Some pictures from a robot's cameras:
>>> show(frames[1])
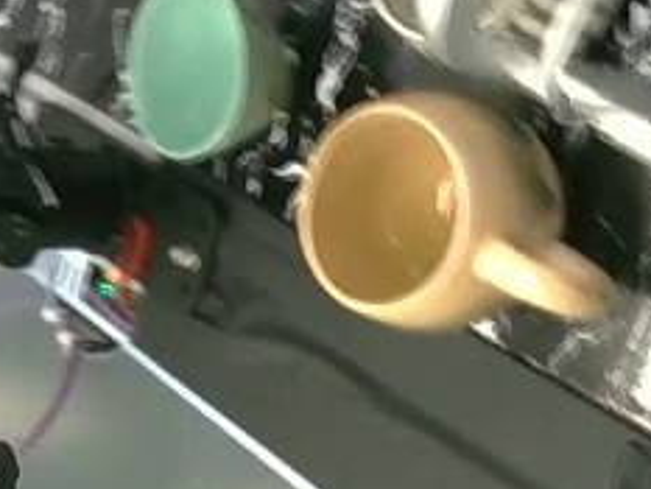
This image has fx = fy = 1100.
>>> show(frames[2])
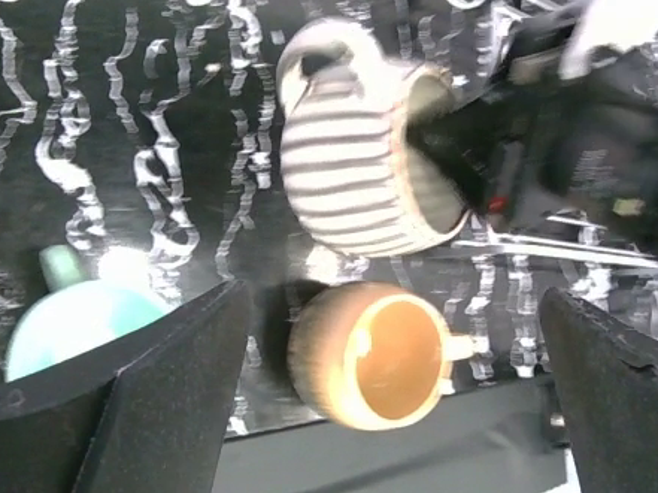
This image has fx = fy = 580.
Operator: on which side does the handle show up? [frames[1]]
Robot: right
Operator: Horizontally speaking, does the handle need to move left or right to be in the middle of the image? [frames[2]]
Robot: right
